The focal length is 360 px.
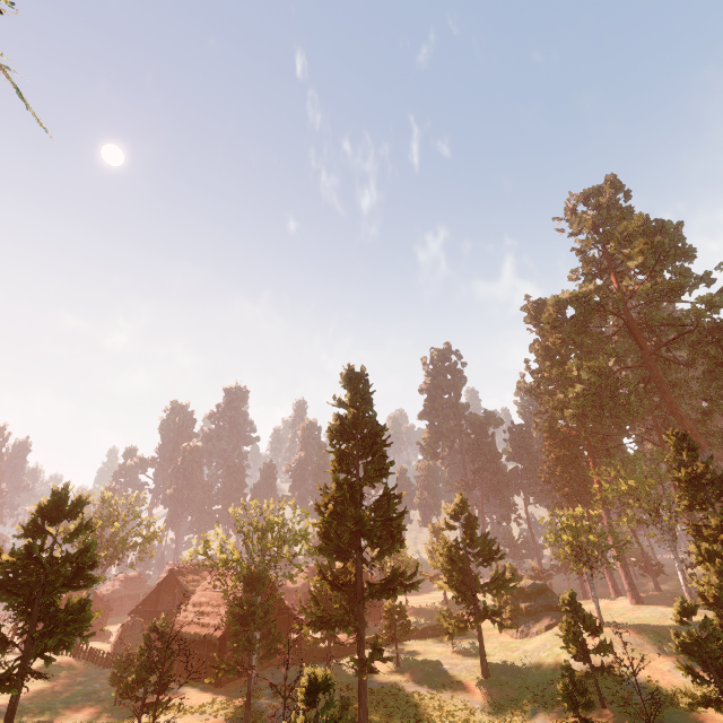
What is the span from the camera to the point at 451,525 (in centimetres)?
3350

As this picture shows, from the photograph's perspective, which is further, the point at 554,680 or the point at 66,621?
the point at 554,680

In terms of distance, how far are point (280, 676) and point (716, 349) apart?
56.2 m

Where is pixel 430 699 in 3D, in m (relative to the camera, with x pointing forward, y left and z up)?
(26.86, -5.16, -25.14)

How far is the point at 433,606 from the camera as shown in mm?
54531

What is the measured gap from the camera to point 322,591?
33.4 meters

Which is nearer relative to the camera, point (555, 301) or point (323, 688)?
point (323, 688)

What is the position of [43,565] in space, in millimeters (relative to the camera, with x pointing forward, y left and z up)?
(16953, 14913, -9563)

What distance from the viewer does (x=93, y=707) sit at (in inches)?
1056

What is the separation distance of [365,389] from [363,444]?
14.7 ft

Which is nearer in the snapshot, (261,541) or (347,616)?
(347,616)

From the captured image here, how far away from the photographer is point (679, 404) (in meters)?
47.8

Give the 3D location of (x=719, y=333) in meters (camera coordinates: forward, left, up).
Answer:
(41.94, -41.48, 3.21)

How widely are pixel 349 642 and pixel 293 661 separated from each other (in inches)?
224

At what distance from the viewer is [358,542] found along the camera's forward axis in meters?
25.7

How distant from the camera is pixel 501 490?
235 feet

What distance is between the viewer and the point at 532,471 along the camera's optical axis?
69.4 metres

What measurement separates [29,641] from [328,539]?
1490 cm

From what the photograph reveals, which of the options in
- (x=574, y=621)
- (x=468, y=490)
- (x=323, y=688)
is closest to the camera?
(x=323, y=688)

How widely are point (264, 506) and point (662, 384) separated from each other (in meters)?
44.6

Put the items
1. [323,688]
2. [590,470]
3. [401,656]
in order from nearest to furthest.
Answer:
[323,688]
[401,656]
[590,470]

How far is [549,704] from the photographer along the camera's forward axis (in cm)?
2453

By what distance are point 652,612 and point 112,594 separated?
8166cm
